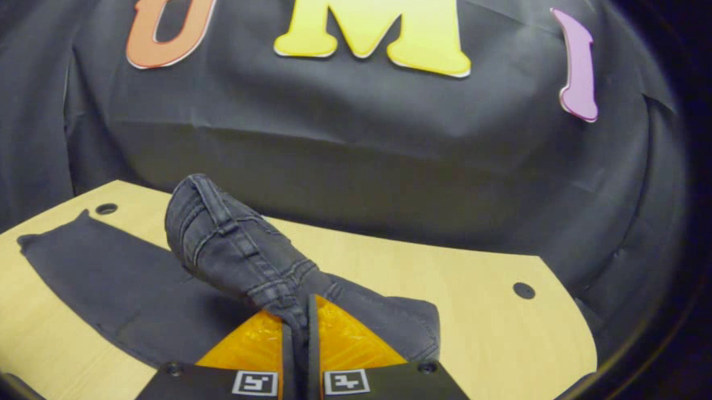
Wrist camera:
What depth does the camera see the spot at pixel (266, 60) at? Answer: 41.5 cm
distance from camera to the spot at pixel (403, 31)? Answer: 38.3 cm
Distance from camera to the spot at pixel (364, 244) minus distance to the spot at pixel (334, 333): what is it? Answer: 39.8 cm
What depth does the camera see the spot at pixel (514, 226) at? Answer: 54.6 cm
